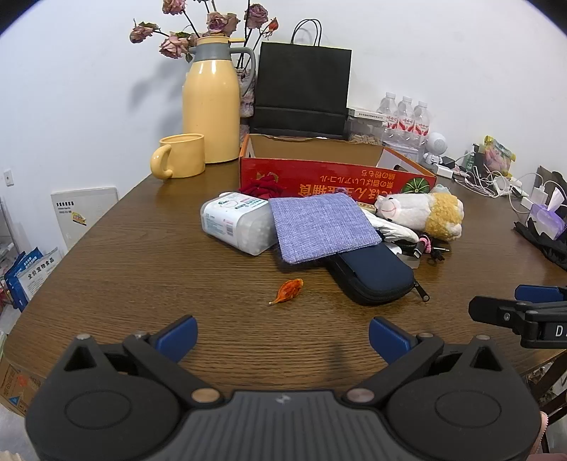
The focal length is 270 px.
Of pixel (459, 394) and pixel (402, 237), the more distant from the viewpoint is pixel (402, 237).
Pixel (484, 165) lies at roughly 75.4 cm from the camera.
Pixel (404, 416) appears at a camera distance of 4.8 cm.
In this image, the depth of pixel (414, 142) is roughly 74.3 cm.
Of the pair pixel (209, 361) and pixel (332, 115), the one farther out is pixel (332, 115).
